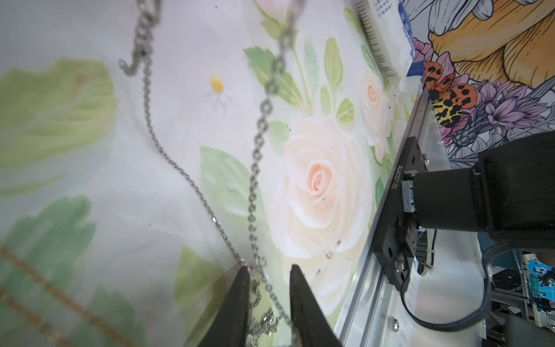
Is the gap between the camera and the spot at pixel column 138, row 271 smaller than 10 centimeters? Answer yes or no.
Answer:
Yes
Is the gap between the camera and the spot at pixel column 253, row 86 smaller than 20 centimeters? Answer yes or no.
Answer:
Yes
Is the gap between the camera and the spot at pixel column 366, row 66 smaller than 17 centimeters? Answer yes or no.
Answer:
No
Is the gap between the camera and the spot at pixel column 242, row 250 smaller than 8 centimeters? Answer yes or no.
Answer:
No
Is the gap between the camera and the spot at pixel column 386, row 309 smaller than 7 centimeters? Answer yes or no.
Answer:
No
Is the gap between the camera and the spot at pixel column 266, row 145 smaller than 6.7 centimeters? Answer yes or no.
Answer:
No
